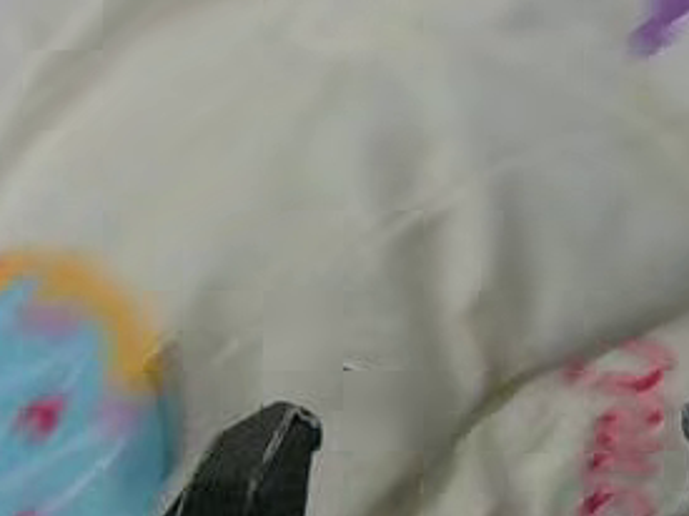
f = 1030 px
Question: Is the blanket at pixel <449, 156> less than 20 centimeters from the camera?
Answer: no

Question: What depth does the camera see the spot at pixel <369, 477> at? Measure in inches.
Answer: approximately 11.7 inches

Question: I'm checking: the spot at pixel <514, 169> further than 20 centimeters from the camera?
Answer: yes

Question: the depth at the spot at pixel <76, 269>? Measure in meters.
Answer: approximately 0.317 meters

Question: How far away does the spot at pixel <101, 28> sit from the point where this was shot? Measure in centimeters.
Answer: approximately 38.0 centimeters

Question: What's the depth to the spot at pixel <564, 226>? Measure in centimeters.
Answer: approximately 30.9 centimeters

